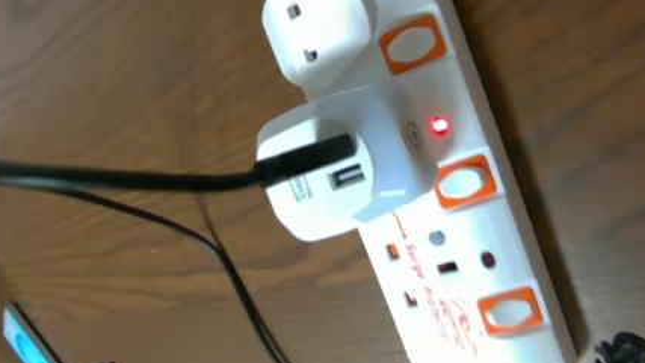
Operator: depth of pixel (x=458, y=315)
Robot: 20 centimeters
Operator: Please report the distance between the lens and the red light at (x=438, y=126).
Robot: 18 centimeters
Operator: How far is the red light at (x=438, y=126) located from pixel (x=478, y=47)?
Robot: 4 centimeters
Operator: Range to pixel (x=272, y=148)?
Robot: 19 centimeters
